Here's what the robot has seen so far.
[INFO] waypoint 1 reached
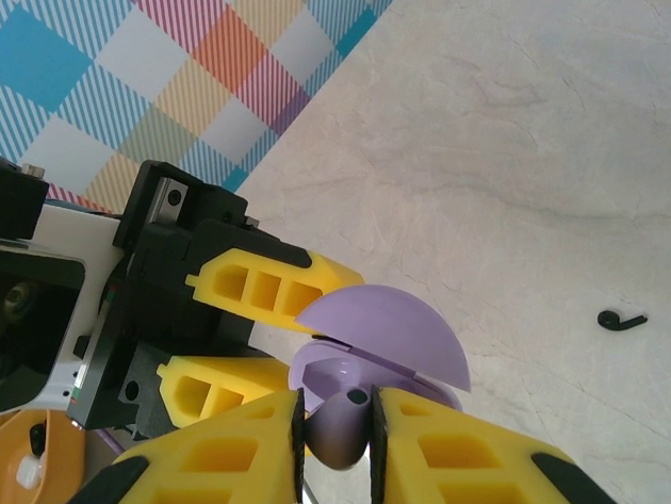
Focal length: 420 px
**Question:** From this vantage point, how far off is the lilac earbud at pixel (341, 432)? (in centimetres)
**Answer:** 8.2 cm

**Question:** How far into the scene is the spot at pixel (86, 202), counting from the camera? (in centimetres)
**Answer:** 61.4 cm

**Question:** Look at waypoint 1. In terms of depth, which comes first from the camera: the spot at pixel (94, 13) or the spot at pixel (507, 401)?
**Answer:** The spot at pixel (507, 401)

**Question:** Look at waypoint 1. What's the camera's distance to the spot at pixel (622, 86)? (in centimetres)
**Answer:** 40.9 cm

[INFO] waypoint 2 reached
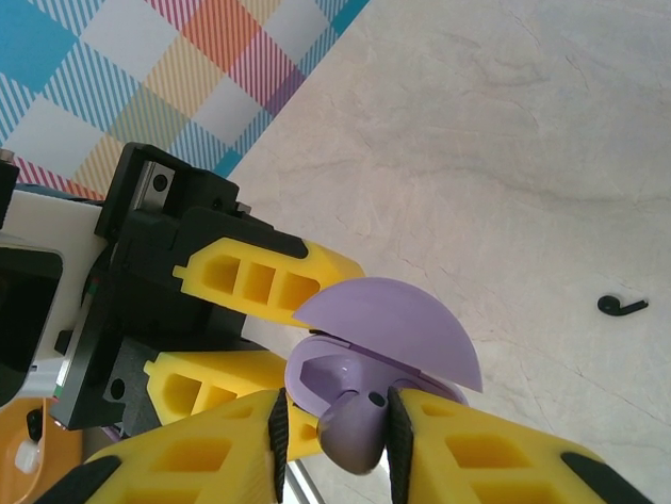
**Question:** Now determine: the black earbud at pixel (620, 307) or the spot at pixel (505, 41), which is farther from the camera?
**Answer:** The spot at pixel (505, 41)

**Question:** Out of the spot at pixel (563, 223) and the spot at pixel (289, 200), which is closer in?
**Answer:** The spot at pixel (563, 223)

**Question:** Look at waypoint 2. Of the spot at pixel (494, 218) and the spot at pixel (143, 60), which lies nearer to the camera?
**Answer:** The spot at pixel (494, 218)

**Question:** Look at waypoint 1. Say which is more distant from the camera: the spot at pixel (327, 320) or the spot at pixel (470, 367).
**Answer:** The spot at pixel (470, 367)

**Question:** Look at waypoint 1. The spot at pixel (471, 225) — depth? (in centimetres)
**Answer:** 43.9 cm

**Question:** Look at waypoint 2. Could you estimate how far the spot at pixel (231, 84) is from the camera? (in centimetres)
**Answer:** 64.7 cm

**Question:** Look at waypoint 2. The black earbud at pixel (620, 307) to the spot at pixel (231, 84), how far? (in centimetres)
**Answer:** 58.5 cm

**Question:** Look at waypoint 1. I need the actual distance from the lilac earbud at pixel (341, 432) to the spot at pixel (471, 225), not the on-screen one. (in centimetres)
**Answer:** 38.9 cm

